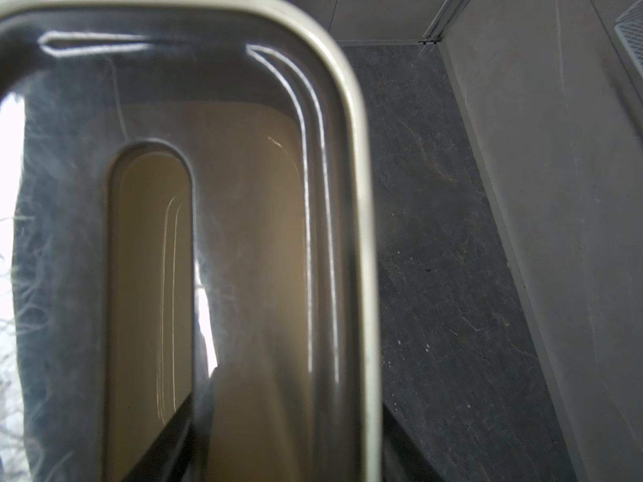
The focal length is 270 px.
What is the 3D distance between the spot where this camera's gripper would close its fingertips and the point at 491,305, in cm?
57.1

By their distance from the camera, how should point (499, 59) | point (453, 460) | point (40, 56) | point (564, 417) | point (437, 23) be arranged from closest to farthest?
1. point (40, 56)
2. point (453, 460)
3. point (564, 417)
4. point (499, 59)
5. point (437, 23)

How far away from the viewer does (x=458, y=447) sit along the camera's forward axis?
0.483 meters

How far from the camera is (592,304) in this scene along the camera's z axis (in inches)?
19.46

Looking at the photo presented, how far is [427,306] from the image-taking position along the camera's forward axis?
52.9cm

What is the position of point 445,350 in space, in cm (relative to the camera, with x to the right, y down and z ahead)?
(21.7, 18.2, 51.7)

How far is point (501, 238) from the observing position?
60.0 centimetres

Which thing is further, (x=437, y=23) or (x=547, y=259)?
(x=437, y=23)

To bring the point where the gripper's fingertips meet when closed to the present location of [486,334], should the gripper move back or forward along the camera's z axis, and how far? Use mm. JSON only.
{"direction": "forward", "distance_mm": 448}

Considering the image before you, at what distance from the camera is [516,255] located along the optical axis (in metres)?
0.596

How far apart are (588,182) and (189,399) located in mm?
619

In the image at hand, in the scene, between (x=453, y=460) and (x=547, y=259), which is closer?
(x=453, y=460)

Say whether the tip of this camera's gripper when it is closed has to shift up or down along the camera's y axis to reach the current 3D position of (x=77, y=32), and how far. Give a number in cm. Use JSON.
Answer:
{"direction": "up", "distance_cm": 10.0}

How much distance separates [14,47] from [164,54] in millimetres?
36

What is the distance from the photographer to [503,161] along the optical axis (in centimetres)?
60.5

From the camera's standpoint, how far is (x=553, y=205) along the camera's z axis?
0.530m

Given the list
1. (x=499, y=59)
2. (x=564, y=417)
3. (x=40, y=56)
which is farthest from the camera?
(x=499, y=59)

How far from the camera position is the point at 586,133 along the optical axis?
475 mm

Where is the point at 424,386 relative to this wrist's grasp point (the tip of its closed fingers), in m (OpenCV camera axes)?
(0.184, 0.183, 0.398)

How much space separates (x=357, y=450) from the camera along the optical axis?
0.074 m

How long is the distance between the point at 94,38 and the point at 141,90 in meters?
0.014

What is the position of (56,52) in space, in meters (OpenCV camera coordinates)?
(-0.068, -0.045, 0.061)

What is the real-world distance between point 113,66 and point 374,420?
0.111 meters

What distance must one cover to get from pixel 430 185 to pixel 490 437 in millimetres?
433

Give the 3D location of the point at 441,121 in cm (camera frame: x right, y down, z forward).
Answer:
(26.0, -24.6, 64.0)

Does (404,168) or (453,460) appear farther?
(404,168)

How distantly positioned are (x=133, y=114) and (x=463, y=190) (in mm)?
639
